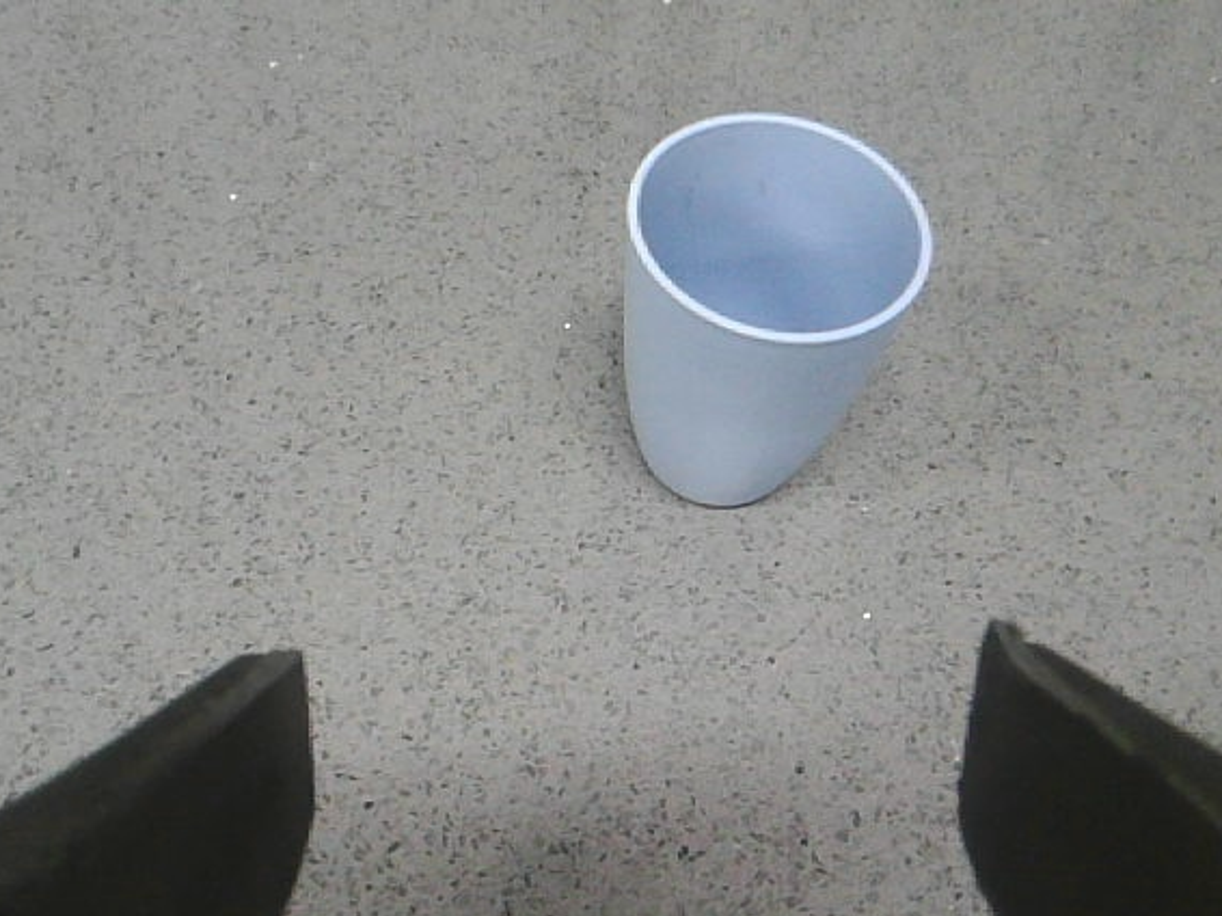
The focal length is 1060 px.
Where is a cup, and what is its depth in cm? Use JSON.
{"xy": [778, 238], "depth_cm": 31.8}
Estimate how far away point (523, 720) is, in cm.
30.2
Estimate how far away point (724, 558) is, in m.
0.335
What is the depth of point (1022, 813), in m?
0.097
